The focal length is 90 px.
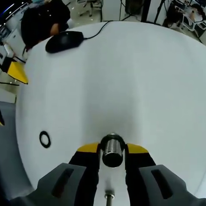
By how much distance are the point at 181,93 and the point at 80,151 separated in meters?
0.200

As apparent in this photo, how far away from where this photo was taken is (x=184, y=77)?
5.35 inches

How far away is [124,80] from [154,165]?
0.442 feet

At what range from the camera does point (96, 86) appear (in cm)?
15.5

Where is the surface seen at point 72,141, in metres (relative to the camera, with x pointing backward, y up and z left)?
(-0.142, -0.065, 0.054)

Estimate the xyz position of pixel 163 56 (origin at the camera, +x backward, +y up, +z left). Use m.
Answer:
(-0.151, 0.105, -0.133)

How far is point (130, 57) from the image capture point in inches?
6.24

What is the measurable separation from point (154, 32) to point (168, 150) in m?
0.294

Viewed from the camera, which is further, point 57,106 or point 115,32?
point 115,32

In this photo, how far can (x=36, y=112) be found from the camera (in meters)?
0.164

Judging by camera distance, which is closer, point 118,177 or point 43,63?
point 118,177

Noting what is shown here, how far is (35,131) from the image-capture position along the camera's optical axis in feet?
0.511

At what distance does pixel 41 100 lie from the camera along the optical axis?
6.58 inches

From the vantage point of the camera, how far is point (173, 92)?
135mm

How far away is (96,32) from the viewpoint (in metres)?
0.185

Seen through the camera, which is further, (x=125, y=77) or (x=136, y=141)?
(x=125, y=77)

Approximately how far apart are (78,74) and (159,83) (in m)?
0.154
